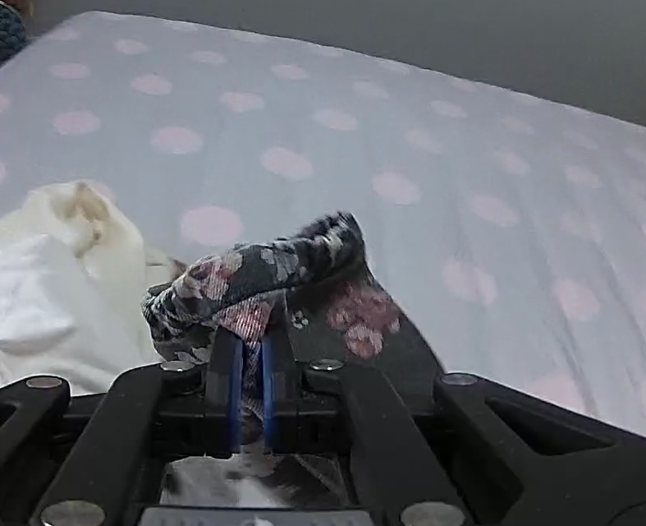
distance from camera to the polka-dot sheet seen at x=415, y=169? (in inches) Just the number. 33
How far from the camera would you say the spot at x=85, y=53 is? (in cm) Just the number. 93
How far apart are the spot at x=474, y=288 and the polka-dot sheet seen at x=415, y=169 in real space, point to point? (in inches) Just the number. 9
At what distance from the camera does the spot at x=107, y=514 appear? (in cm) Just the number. 6
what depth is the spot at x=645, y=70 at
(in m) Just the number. 1.75
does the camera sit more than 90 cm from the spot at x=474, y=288 No.
